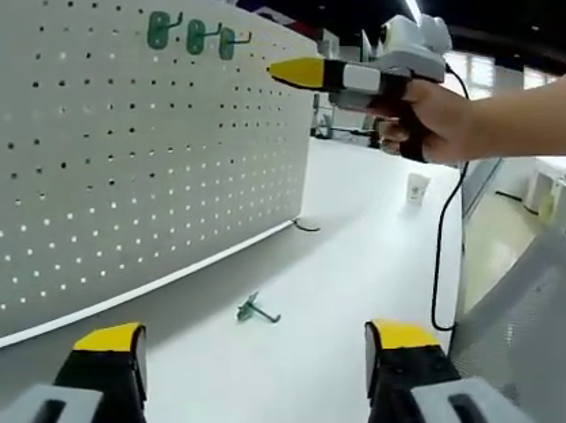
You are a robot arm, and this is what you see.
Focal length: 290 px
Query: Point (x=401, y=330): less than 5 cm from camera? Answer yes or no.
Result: no
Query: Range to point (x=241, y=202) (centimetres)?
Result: 44.4 cm
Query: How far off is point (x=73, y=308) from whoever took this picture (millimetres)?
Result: 248 mm
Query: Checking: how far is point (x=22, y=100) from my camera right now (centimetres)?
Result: 15.1 cm
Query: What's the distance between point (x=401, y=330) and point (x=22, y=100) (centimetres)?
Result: 30.4 cm
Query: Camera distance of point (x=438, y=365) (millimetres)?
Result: 76 mm
